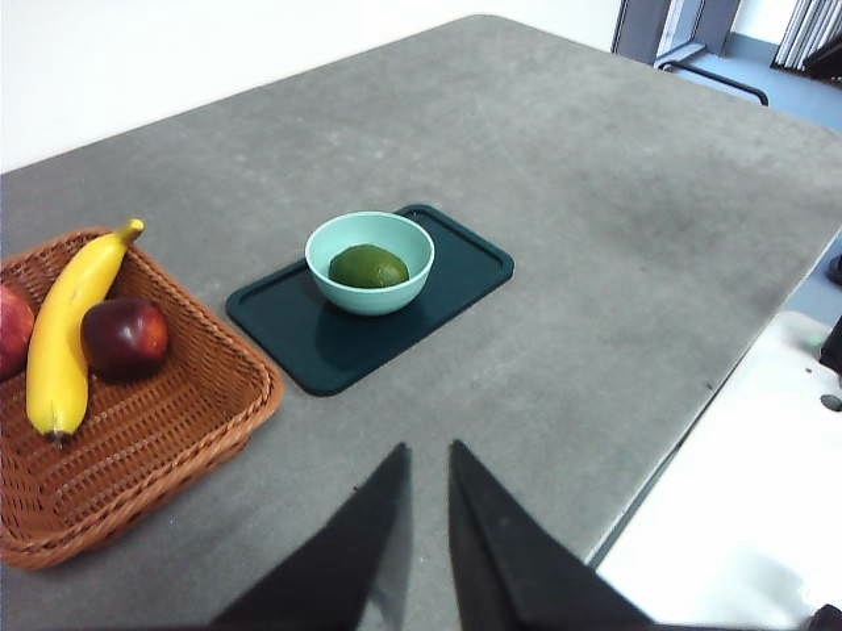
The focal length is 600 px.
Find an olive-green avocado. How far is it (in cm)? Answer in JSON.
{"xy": [367, 266], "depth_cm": 56.0}
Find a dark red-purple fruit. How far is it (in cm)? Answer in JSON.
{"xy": [125, 338], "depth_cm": 46.3}
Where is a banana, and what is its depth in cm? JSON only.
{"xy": [73, 330], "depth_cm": 48.2}
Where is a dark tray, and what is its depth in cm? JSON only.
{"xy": [461, 281], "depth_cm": 61.9}
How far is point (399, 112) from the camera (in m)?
0.897
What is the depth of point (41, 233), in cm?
65.4
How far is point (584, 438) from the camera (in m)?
0.487
